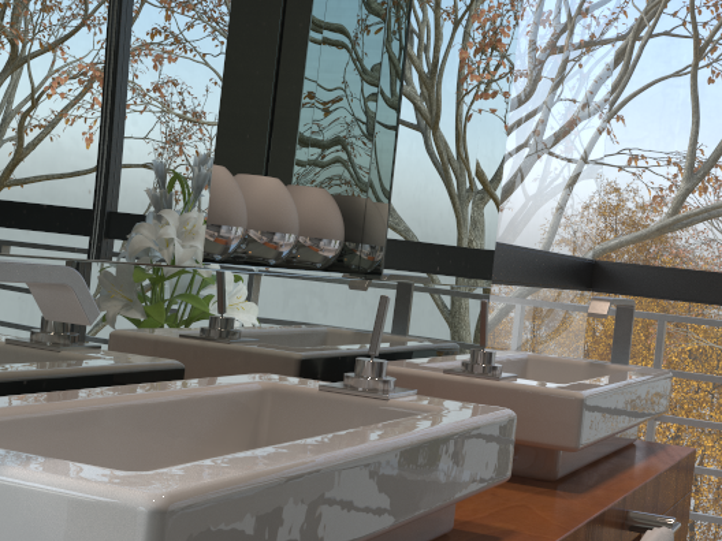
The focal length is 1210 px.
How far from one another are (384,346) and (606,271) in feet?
5.03

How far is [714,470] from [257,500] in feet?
22.4

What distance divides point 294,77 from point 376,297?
401mm

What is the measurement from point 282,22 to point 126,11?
0.80 metres

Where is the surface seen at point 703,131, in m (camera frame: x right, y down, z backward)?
(1.60, -0.65, -5.54)

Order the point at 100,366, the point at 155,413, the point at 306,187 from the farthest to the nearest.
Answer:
the point at 306,187 → the point at 100,366 → the point at 155,413

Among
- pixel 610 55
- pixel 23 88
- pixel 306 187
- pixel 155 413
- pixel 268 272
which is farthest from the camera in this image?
pixel 610 55

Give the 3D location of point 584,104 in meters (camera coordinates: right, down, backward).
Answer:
(2.56, -1.90, -13.69)

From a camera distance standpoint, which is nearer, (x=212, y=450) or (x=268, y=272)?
(x=212, y=450)

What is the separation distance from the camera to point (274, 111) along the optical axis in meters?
2.10

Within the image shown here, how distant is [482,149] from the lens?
2427mm

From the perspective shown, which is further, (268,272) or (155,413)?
(268,272)

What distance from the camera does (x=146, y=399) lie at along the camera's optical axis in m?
1.25

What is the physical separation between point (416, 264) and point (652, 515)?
61 cm

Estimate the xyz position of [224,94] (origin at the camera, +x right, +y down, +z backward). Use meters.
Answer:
(-0.21, -0.28, -1.95)

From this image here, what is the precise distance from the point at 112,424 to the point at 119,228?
0.24 m

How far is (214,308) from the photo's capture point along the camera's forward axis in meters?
1.57

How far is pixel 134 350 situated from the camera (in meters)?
1.42

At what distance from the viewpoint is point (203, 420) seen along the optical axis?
1.34 metres

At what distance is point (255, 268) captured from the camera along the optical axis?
168 centimetres

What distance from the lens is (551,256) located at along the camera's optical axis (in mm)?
3052

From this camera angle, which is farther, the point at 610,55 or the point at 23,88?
the point at 610,55

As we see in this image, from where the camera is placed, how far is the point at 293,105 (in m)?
2.08
